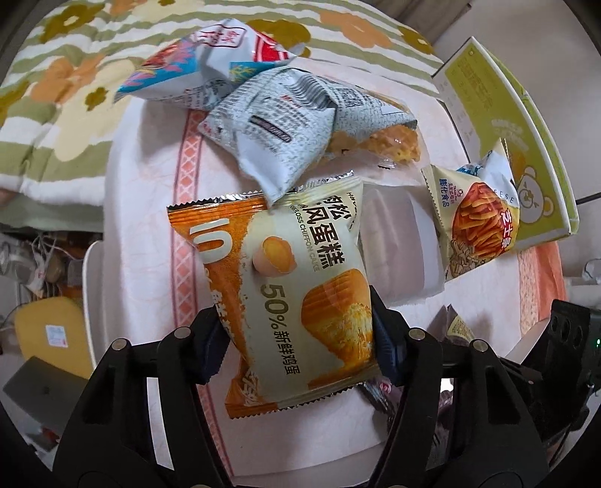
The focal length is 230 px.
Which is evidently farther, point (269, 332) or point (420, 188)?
point (420, 188)

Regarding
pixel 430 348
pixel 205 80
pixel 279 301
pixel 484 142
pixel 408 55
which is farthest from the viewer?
pixel 408 55

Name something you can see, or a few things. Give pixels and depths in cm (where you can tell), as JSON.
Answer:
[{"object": "yellow-green box", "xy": [526, 157]}, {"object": "cheese stick bag", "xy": [477, 225], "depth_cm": 13.7}, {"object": "pale wrapped packet", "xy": [398, 244], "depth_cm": 14.9}, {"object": "tabletop", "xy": [150, 210], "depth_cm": 13.8}, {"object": "orange-and-cream chiffon cake packet", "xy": [289, 278], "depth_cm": 9.0}]

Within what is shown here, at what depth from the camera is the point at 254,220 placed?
0.10 m

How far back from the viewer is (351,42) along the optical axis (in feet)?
1.83

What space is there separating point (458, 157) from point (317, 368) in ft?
1.01

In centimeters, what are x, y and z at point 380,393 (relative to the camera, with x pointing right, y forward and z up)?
(5.6, 12.7, -11.4)

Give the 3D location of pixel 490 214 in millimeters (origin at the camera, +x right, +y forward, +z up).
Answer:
(142, 130, 12)

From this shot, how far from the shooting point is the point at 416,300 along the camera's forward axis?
0.18 m

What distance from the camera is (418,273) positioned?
0.483ft

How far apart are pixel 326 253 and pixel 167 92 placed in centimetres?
13.1

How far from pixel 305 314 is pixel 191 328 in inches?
1.85

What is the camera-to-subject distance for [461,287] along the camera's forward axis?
19.6 centimetres

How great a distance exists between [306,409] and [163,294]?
0.426ft

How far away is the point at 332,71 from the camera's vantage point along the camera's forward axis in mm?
221

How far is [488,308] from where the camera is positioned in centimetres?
20.5

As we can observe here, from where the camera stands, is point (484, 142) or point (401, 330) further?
point (484, 142)

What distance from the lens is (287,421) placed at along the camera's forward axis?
128mm
